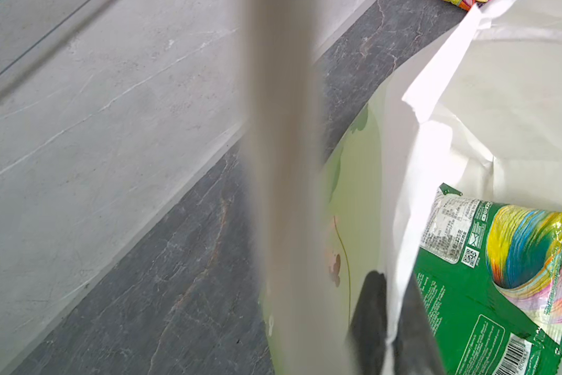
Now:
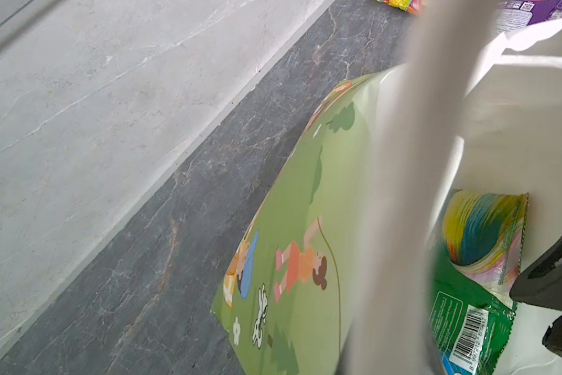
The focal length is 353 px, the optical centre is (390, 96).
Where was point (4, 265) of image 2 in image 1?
[77, 227]
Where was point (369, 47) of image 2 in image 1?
[417, 41]
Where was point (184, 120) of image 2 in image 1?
[235, 104]
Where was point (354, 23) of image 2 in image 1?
[403, 16]
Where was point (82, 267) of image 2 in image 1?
[141, 235]
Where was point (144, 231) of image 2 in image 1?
[197, 208]
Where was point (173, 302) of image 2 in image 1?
[220, 278]
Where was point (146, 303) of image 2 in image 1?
[196, 276]
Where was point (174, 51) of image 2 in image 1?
[230, 38]
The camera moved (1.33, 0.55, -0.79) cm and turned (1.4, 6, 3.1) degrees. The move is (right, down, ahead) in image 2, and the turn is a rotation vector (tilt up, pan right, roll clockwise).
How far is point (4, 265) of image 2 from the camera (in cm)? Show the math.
Match in image 1: (77, 227)
Lens distortion: small, but non-square pixels can throw off triangulation
Depth ≈ 38.8 cm
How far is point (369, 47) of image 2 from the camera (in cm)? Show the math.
Match in image 1: (417, 41)
Lens distortion: small
Corrected for the turn = (417, 41) rotated by (-1.4, -6, -3.1) degrees = (377, 50)
Parallax in x = 377 − 369 = 8 px, too small to triangulate
Depth ≈ 49.3 cm
